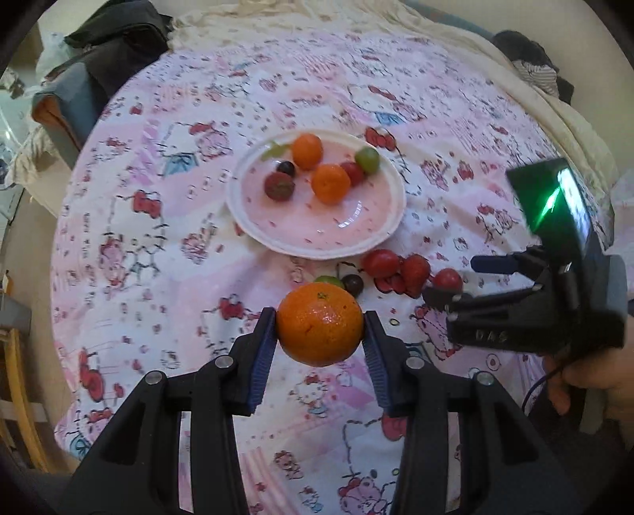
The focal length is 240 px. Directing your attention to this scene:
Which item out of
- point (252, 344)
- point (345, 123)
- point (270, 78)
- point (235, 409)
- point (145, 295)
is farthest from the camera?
point (270, 78)

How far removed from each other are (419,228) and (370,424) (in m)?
0.203

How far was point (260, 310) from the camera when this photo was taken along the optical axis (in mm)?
208

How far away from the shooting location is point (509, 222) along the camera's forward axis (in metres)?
0.250

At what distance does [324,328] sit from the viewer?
10.0cm

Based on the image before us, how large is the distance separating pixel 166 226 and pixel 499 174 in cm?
47.7

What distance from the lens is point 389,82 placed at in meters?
0.404

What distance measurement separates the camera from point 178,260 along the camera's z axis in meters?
0.222

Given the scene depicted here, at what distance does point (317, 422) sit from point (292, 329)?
3.96 inches

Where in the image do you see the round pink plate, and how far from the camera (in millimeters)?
(317,248), 233 millimeters

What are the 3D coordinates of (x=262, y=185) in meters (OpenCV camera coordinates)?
(-0.066, -0.079, 0.272)

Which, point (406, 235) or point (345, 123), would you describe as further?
point (345, 123)

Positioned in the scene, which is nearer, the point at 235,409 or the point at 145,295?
the point at 235,409

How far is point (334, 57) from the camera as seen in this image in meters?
0.435

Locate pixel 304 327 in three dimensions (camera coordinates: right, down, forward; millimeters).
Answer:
(-6, 31, 100)

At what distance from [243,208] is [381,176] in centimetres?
16.7

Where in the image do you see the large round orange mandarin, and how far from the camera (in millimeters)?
(320, 325), 100 millimeters

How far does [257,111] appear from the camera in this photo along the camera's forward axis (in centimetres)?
33.0

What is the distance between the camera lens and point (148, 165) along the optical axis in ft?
0.840
